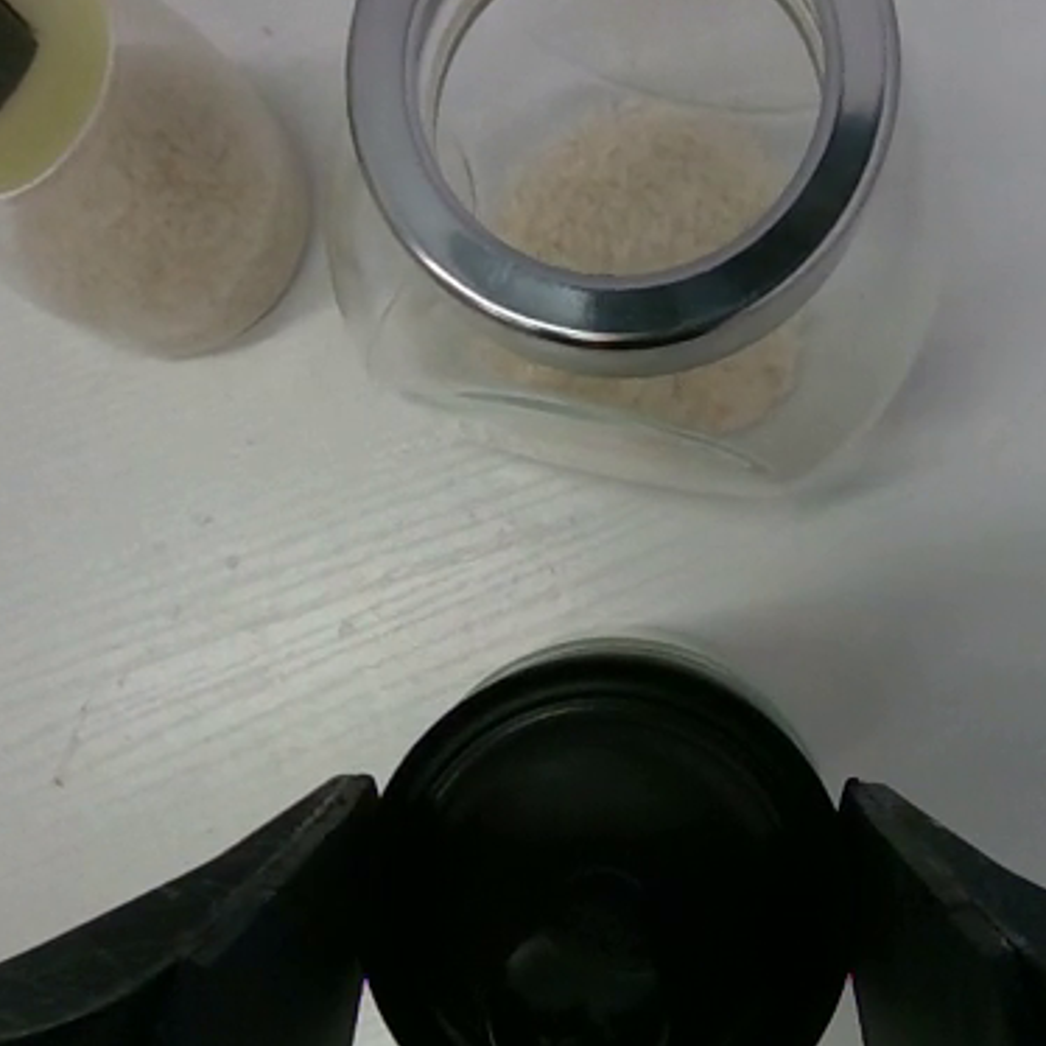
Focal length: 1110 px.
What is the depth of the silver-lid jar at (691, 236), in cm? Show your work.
True span ≈ 12.9 cm
Endpoints: (328, 236), (927, 236)
Span in the image = 927 − 328 = 599 px
Depth = focal length × true span / span in the image = 1110 × 12.9 / 599 = 23.9 cm
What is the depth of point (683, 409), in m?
0.236
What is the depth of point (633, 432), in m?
0.237
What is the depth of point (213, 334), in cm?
23.2
